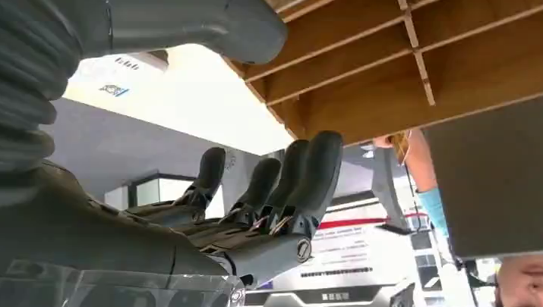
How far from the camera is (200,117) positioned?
518 millimetres

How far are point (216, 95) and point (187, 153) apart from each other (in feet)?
8.910

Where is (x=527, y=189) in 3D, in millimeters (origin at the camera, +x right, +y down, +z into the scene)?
(209, 30, 261)

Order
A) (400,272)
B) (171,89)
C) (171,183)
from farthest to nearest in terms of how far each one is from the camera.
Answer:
(400,272)
(171,183)
(171,89)

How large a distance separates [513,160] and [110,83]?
38.6cm

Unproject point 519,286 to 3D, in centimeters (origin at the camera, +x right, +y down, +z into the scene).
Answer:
(51.3, 27.7, 65.7)

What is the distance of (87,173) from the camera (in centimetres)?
314.5

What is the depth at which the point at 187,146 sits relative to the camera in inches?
114.23

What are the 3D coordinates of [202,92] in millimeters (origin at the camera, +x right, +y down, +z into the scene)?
(-91, -80, 435)

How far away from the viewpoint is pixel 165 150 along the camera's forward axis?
2922 millimetres

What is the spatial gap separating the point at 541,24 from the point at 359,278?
23.789 feet

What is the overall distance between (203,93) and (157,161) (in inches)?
114.03

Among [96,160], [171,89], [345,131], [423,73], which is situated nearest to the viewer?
[423,73]

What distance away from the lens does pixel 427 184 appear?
811 mm

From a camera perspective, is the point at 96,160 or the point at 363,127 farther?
the point at 96,160

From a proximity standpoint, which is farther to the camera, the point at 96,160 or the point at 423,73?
the point at 96,160

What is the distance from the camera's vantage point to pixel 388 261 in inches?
261.25

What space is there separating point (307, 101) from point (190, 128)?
12.77 inches

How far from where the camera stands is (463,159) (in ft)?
0.987

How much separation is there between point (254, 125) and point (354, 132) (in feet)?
1.129

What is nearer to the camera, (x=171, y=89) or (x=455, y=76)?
(x=455, y=76)

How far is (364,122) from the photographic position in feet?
0.815

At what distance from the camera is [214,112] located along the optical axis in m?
0.504
